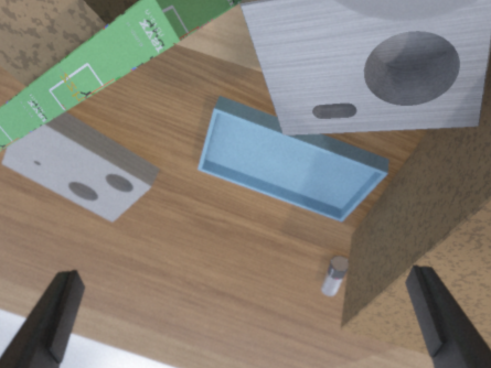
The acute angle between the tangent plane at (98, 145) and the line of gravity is 0 deg.
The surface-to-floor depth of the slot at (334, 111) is 0.8 centimetres.
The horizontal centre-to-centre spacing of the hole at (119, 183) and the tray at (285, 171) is 12.1 centimetres.
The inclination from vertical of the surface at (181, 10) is 0 deg.
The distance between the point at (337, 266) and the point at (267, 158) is 12.0 centimetres.
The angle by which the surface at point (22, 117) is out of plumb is 73 deg.
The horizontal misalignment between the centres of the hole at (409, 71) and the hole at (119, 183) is 21.3 centimetres.
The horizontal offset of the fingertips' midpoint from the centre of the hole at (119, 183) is 16.8 centimetres.
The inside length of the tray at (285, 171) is 9.6 centimetres.
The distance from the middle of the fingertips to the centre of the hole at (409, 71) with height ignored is 4.6 centimetres.
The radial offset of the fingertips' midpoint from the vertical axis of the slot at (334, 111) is 1.7 centimetres.
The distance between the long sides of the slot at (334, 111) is 0.7 centimetres.
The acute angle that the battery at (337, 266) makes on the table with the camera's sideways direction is 89 deg.
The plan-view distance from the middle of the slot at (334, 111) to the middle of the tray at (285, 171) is 8.8 centimetres.
